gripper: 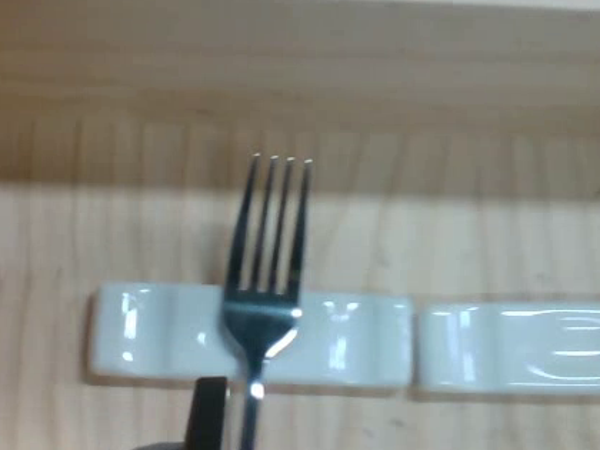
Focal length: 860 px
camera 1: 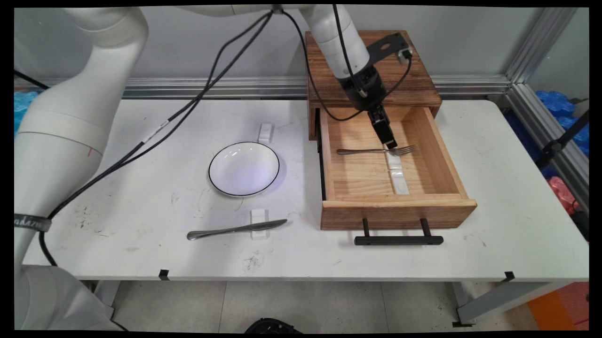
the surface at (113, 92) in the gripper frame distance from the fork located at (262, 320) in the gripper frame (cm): 10
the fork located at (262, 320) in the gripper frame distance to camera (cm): 31
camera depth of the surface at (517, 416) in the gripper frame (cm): 32
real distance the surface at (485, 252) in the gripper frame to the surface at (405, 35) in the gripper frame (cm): 10
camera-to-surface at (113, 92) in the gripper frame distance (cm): 32
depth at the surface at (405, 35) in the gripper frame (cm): 28
